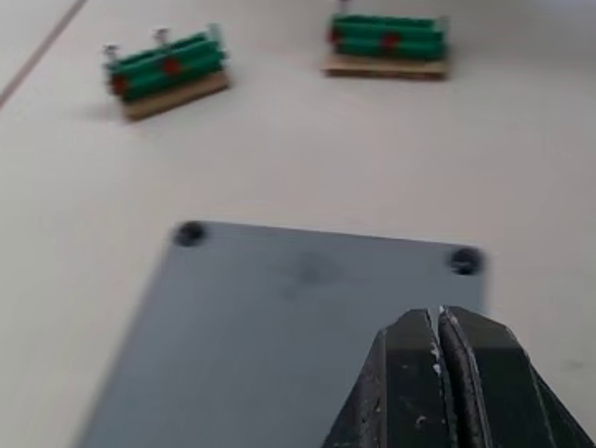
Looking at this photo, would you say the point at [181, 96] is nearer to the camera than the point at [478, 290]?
no

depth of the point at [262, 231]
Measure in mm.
about 153 mm

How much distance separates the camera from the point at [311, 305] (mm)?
about 136 mm

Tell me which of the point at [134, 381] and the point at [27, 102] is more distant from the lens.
the point at [27, 102]

